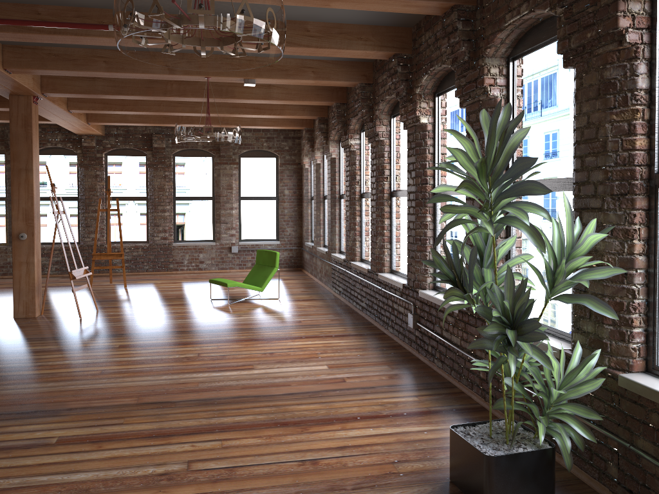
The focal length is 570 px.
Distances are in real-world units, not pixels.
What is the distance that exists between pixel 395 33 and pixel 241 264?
848 cm

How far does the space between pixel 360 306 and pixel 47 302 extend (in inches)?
200

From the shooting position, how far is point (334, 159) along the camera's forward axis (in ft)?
33.3

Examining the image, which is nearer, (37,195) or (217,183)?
(37,195)

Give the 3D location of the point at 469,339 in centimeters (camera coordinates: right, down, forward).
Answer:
(116, 98, 471)

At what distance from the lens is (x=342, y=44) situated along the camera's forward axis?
18.8 feet

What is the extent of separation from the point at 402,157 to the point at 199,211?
24.4 feet

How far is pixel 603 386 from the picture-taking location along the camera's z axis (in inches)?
122

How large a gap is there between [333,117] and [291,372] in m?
4.67

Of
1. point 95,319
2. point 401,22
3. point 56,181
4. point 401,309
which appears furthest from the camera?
point 56,181

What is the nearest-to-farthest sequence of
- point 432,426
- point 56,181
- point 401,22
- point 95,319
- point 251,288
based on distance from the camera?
point 432,426
point 401,22
point 95,319
point 251,288
point 56,181

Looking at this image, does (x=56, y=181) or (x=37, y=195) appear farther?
(x=56, y=181)

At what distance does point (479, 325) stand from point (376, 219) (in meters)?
3.03

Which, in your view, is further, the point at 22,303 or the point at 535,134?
the point at 22,303

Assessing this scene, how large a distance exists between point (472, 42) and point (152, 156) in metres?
9.76

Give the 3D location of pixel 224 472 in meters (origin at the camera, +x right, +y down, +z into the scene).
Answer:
(-0.62, 1.48, 3.36)

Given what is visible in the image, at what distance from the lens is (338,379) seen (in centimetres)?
511

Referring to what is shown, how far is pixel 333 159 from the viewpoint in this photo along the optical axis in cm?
1018

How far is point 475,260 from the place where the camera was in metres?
2.99

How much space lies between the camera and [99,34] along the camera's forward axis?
5263 mm

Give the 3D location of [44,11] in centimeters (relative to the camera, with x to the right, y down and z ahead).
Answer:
(-258, -189, 516)

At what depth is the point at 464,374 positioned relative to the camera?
190 inches

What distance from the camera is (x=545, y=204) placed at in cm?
392
